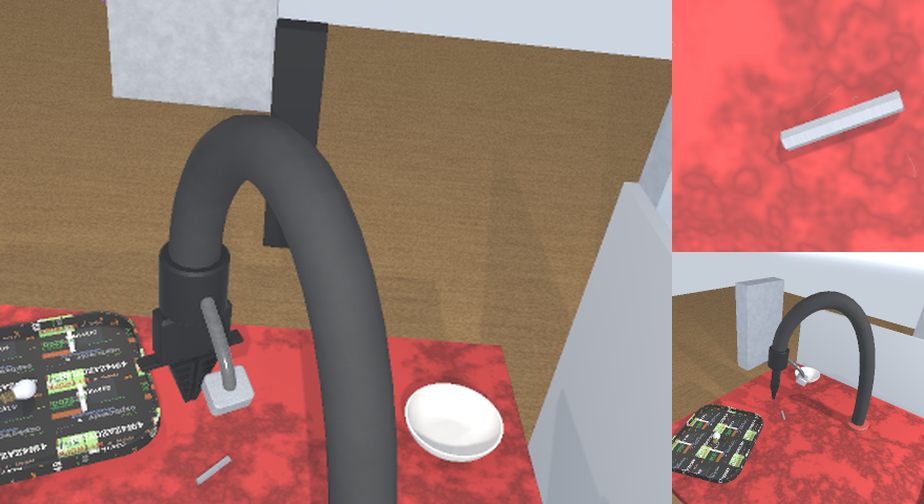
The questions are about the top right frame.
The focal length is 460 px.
I'd like the distance from the camera to the point at (794,0). A rough figure will do. Tell me briefly.
=> Looks like 179 millimetres.
Tell me the distance between the camera and the point at (813,151). A rough figure will do. Tell me briefly.
=> 196 millimetres from the camera.
What's the range from the camera to the point at (718,116)? A rough figure will do. Tell me briefly.
=> Somewhere near 197 millimetres.
